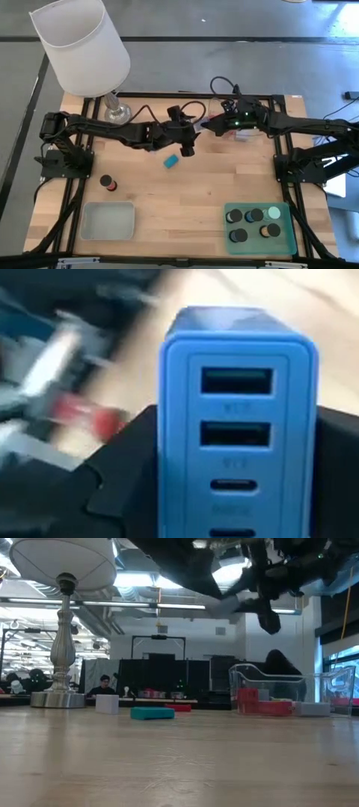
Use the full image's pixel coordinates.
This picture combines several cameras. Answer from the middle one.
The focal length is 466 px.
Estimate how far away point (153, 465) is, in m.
0.079
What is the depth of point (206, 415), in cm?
8.1
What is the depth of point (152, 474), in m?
0.078
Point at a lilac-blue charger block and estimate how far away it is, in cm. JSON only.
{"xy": [239, 441], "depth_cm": 8.2}
